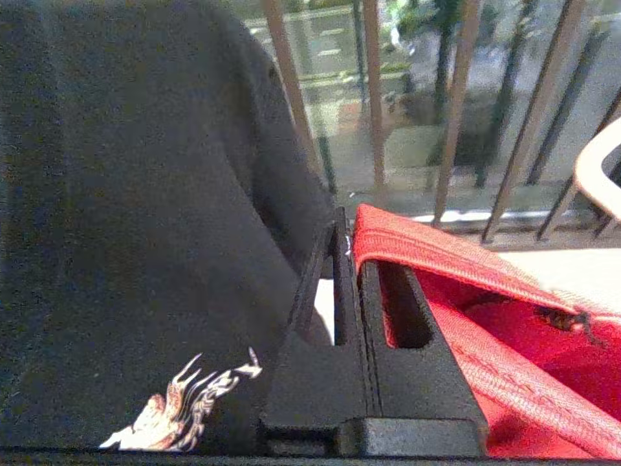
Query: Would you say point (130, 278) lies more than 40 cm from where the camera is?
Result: nope
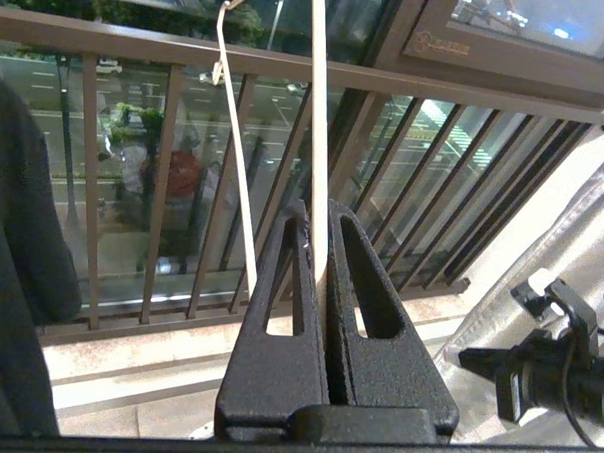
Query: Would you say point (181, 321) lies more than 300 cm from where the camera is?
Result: nope
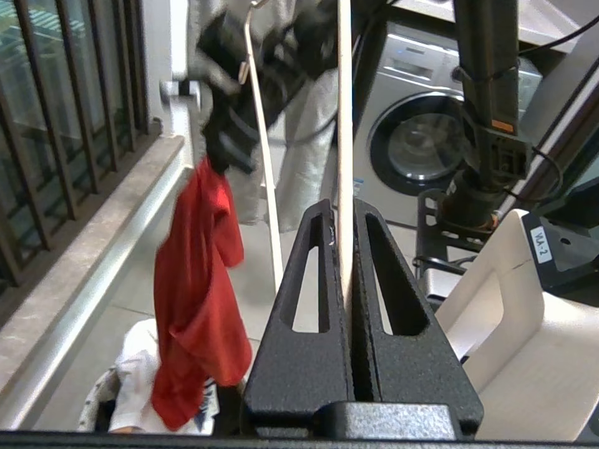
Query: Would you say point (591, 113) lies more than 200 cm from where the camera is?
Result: nope
